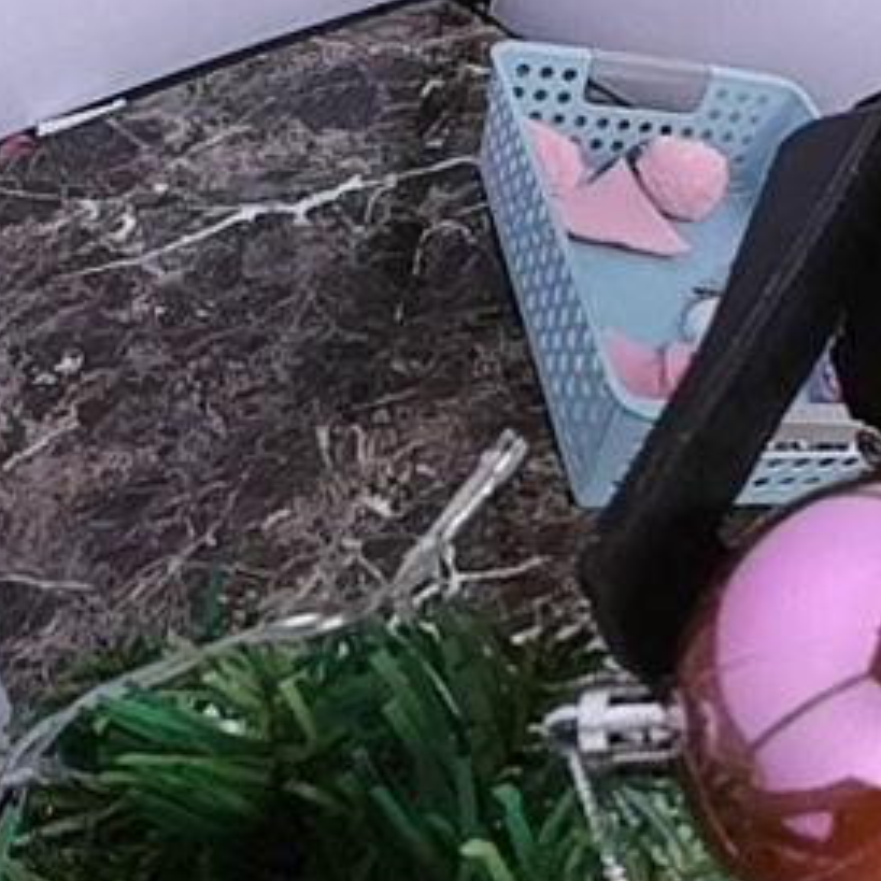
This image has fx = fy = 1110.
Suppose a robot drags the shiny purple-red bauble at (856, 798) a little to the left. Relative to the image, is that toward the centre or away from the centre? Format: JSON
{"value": "toward the centre"}
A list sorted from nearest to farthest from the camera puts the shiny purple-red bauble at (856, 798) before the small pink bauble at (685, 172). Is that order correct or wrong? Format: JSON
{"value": "correct"}
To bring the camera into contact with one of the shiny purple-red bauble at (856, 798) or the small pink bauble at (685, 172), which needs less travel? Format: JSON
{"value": "the shiny purple-red bauble"}
